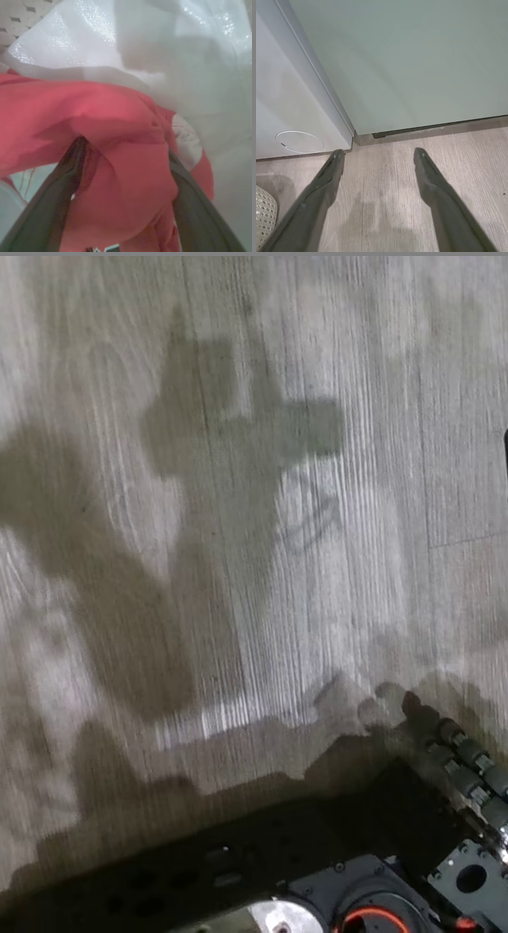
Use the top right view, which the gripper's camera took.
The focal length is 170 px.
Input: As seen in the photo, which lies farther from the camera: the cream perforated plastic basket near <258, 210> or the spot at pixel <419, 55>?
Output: The cream perforated plastic basket near <258, 210>, I'd say.
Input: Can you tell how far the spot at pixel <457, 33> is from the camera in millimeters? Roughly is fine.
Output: The depth is 215 mm.
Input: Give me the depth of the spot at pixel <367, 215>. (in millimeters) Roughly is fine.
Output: It's 374 mm away.
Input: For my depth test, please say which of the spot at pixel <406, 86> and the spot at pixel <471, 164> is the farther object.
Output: The spot at pixel <471, 164> sits farther back.
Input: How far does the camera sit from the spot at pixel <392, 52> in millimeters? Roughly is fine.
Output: It's about 230 mm away.
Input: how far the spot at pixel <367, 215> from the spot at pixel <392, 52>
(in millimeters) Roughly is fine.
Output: Somewhere around 335 mm.
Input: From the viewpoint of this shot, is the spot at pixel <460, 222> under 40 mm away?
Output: No.
